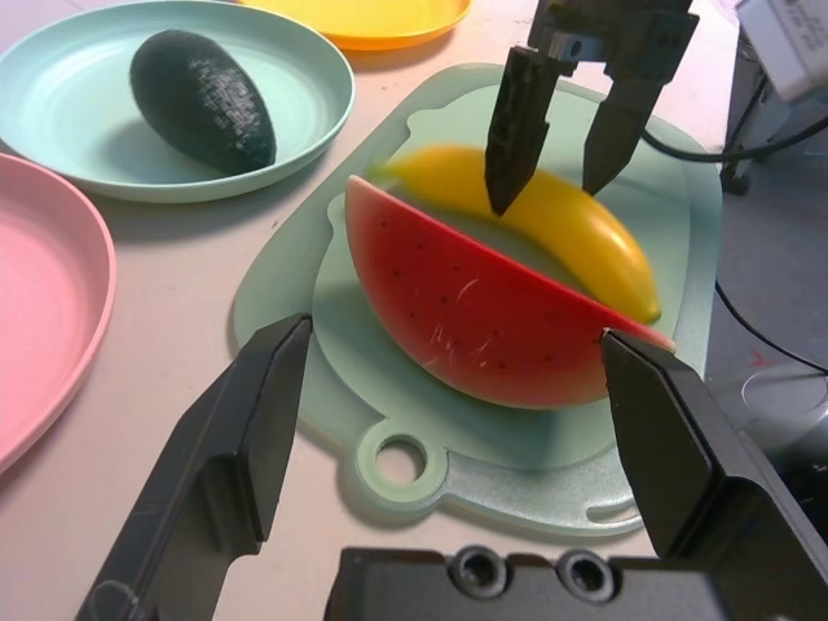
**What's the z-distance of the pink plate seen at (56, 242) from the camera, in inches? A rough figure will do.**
8 inches

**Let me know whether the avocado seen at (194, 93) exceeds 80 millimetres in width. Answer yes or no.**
no

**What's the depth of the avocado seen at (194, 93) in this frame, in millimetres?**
236 millimetres

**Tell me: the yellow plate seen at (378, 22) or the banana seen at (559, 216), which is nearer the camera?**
the banana

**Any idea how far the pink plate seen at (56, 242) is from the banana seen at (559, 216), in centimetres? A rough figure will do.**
23 centimetres

